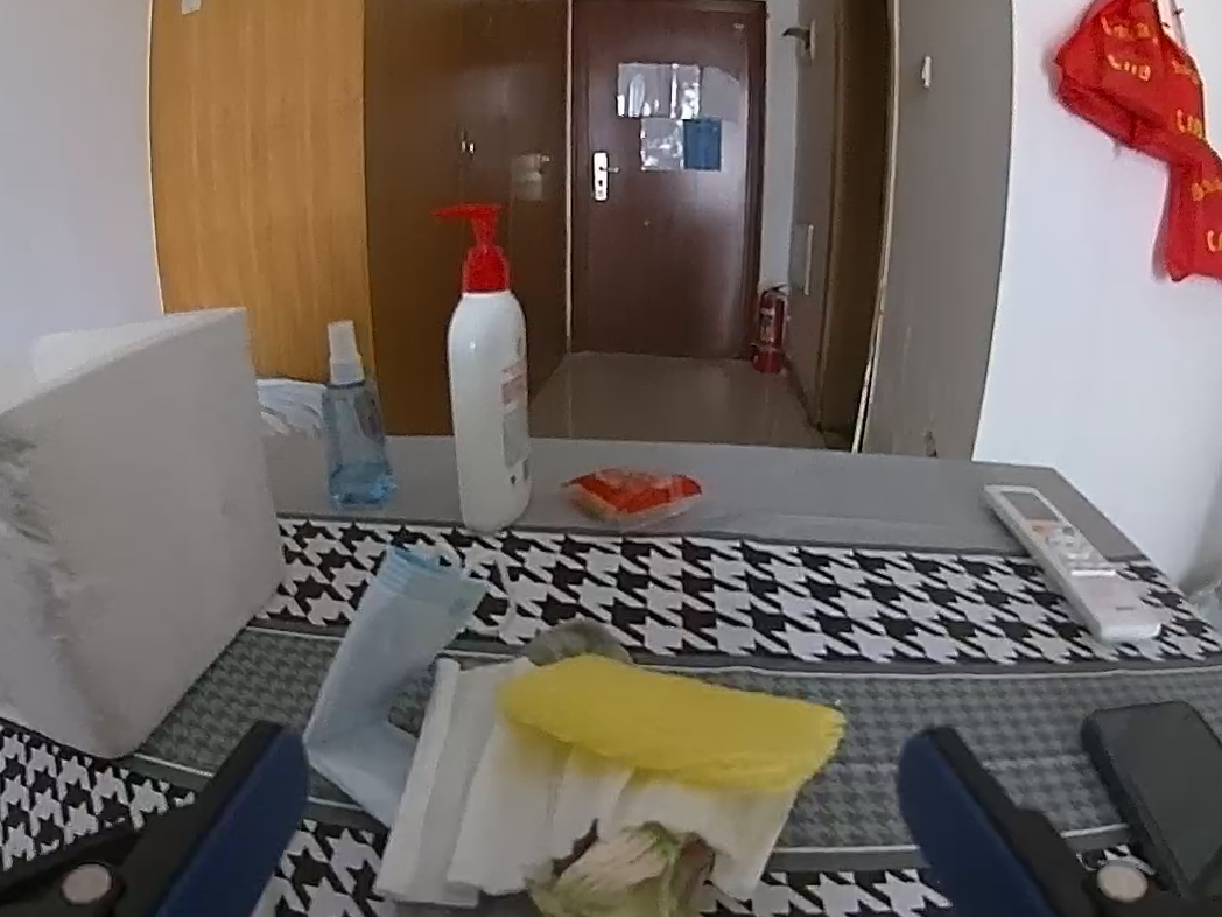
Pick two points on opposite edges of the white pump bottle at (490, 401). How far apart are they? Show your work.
True size ≈ 20.0 cm
Opposite edges: (477, 204), (499, 529)
Apparent size = √((499 − 477)² + (529 − 204)²) = 326 px
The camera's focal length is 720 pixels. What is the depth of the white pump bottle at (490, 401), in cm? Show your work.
Depth = focal length × true size ÷ apparent size = 720 × 20.0 ÷ 326 = 44.2 cm
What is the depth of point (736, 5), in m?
3.003
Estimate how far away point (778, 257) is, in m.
3.614
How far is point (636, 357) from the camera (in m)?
3.859
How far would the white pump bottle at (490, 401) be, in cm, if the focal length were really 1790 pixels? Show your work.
Depth = focal length × true size ÷ apparent size = 1790 × 20.0 ÷ 326 = 109.8 cm
